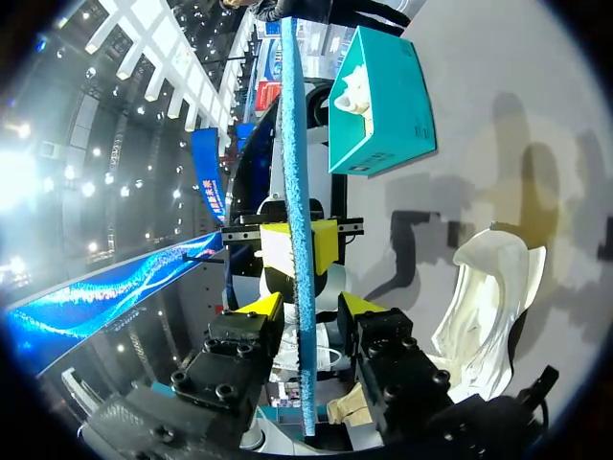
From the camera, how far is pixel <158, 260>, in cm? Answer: 443.5 cm from the camera.
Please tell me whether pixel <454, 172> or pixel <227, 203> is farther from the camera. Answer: Pixel <227, 203> is the more distant one.
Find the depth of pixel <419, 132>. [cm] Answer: It's about 30.7 cm away.
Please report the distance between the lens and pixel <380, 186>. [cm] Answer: Roughly 58.2 cm from the viewpoint.
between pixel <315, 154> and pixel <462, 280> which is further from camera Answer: Pixel <315, 154> sits farther back.
